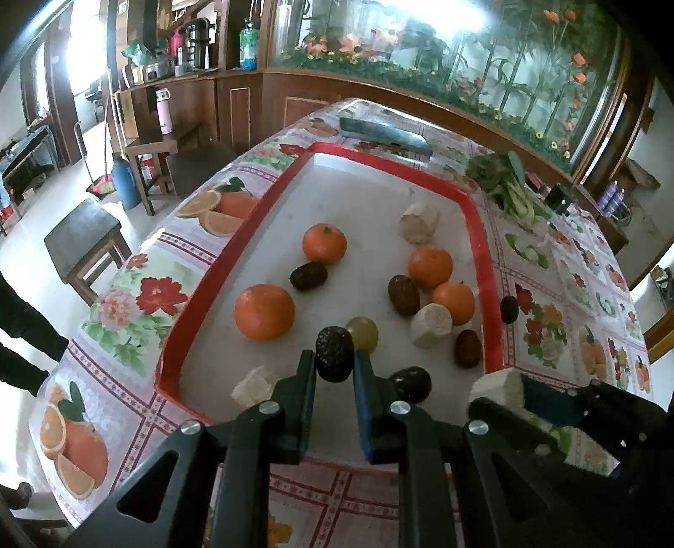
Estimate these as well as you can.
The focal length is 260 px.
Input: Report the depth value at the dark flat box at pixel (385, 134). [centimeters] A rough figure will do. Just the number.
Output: 38
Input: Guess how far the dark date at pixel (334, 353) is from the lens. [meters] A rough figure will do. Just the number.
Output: 0.11
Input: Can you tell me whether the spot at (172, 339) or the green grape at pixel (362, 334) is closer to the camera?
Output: spot at (172, 339)
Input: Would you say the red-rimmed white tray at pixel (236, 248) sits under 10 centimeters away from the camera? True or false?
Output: false
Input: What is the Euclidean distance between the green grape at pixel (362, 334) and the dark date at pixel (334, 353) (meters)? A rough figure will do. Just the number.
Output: 0.04
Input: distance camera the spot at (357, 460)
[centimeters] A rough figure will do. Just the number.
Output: 12
